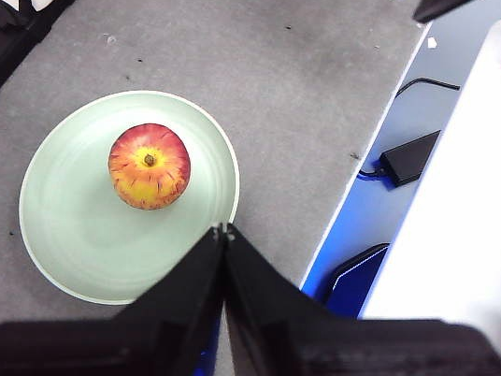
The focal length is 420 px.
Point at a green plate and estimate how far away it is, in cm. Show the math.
Location: (100, 249)
Edge pixels: (33, 262), (212, 118)
Span in pixels = sqrt((212 - 33)^2 + (262 - 118)^2) = 230 px
Real span: about 19.9 cm
Distance from the camera = focal length * real span / span in pixels = 420 * 19.9 / 230 = 36.3 cm
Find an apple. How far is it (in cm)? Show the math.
Location: (148, 160)
Edge pixels: (136, 126), (163, 207)
Span in pixels = sqrt((163 - 136)^2 + (207 - 126)^2) = 85 px
Real span: about 7.0 cm
Distance from the camera = focal length * real span / span in pixels = 420 * 7.0 / 85 = 34.6 cm
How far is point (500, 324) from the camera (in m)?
0.33
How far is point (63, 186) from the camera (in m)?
0.41
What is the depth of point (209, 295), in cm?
9.8
